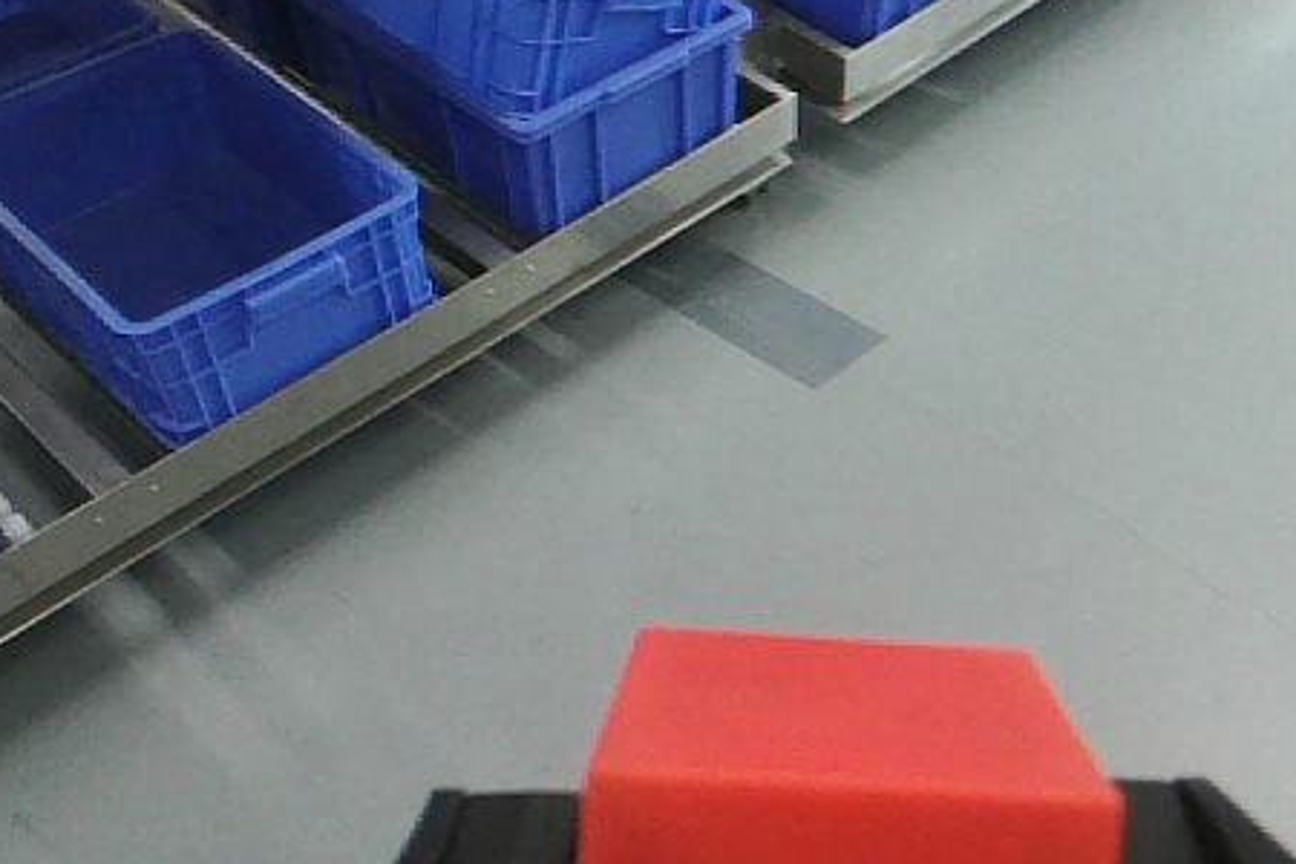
### At what distance from the camera does the blue crate at pixel (x=203, y=237) appear? Tell me briefly.
1.60 metres or so.

### Grasp planning: width of the blue crate at pixel (x=203, y=237)? Tell me briefly.
The blue crate at pixel (x=203, y=237): about 0.36 metres.

### Report the depth value at the red cube at pixel (x=851, y=851). Tell me briefly.
Roughly 0.10 metres from the viewpoint.

### Q: distance between the dark grey strip at pixel (x=761, y=312) and the blue crate at pixel (x=203, y=237)? Tell me briefly.
0.66 metres

